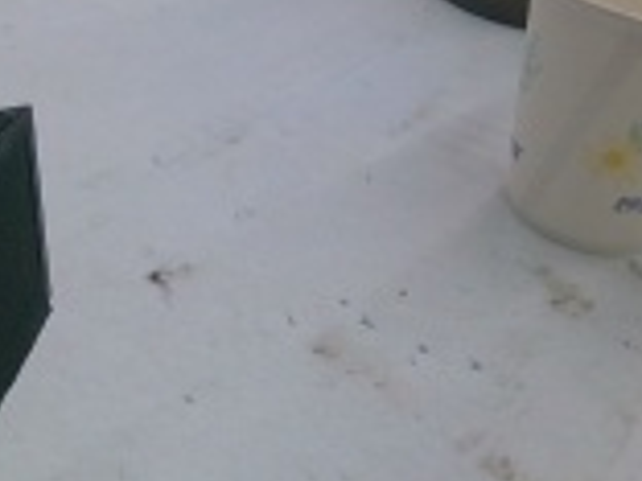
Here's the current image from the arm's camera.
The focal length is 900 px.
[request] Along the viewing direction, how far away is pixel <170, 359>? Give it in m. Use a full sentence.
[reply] Looking through the camera, pixel <170, 359> is about 0.226m away.
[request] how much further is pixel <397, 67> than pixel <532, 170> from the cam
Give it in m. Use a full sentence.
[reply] Seen from the camera, pixel <397, 67> lies further off than pixel <532, 170> by about 0.089m.
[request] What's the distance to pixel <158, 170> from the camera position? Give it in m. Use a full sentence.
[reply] The camera sees pixel <158, 170> at a depth of 0.290m.
